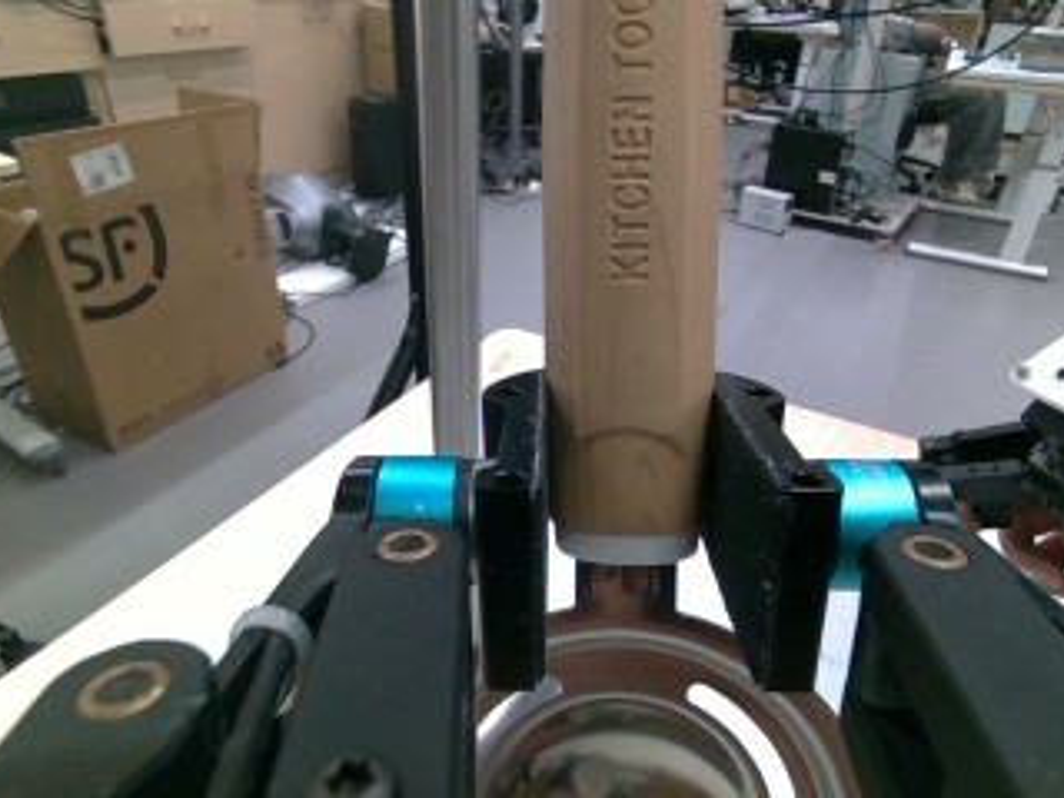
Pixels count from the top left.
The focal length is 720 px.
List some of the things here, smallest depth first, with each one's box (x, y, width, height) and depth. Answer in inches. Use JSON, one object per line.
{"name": "wooden drawer cabinet", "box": [103, 50, 150, 73], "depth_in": 93.0}
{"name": "black computer case", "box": [765, 123, 86, 93], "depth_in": 120.2}
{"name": "cardboard box", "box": [362, 0, 34, 96], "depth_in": 124.2}

